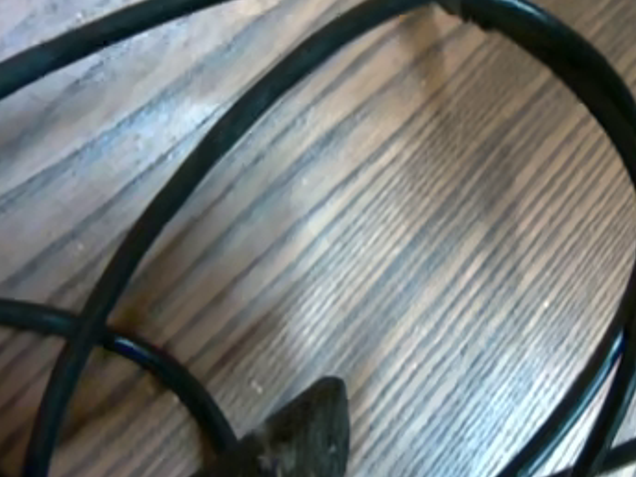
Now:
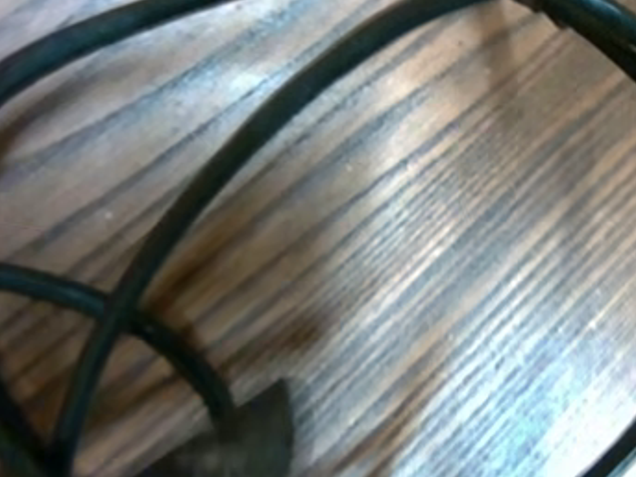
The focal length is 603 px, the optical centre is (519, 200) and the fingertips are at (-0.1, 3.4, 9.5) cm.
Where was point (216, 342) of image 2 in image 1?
[197, 354]
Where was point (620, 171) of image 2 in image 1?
[555, 161]
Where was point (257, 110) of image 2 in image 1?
[214, 126]
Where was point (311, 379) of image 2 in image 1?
[290, 382]
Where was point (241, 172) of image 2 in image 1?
[205, 188]
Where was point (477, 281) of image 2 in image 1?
[435, 275]
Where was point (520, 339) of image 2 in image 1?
[481, 325]
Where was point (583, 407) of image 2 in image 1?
[545, 383]
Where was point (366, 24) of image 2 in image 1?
[309, 39]
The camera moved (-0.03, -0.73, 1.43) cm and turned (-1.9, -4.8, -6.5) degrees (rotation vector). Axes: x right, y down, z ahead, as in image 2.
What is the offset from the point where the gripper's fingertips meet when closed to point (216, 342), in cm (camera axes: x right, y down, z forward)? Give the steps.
In image 1: (197, 354)
Lens distortion: small
With the camera's turn undone = (197, 354) rotated by (1.9, 4.8, 6.5) degrees = (248, 294)
Shift in y = 294 - 342 = -48 px
Pixels from centre = 294 - 200 = 94 px
Depth = (focal length * move down - pixels from centre * move ahead) / shift = (603 * (-0.73) - 94 * 1.43) / (-48) = (-440.19 - 134.42) / (-48) = -574.61 / (-48) = 12.0 cm
Right of the camera = (x - centre x) * depth / focal length = (216 - 519) * 12.0 / 603 = -6.0 cm
Down from the camera = (y - centre y) * depth / focal length = (342 - 200) * 12.0 / 603 = 2.8 cm
From the fingertips = (right, down, depth) - fingertips = (-6.0, 2.8, 12.0) - (-0.1, 3.4, 9.5) = (-5.9, -0.6, 2.5) cm
If I closed now, would that point be between the fingertips? no
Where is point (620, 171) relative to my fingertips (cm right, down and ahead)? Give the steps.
In image 1: (555, 161)
Lens distortion: small
With the camera's turn undone = (555, 161) rotated by (1.9, 4.8, 6.5) degrees = (612, 148)
Shift in y = 148 - 171 = -23 px
Pixels from centre = 148 - 200 = -52 px
Depth = (focal length * move down - pixels from centre * move ahead) / shift = (603 * (-0.73) - (-52) * 1.43) / (-23) = (-440.19 - (-74.36)) / (-23) = -365.83 / (-23) = 15.9 cm
Right of the camera = (x - centre x) * depth / focal length = (620 - 519) * 15.9 / 603 = 2.7 cm
Down from the camera = (y - centre y) * depth / focal length = (171 - 200) * 15.9 / 603 = -0.8 cm
From the fingertips = (right, down, depth) - fingertips = (2.7, -0.8, 15.9) - (-0.1, 3.4, 9.5) = (2.8, -4.2, 6.4) cm
If I closed now, would that point be between the fingertips? no
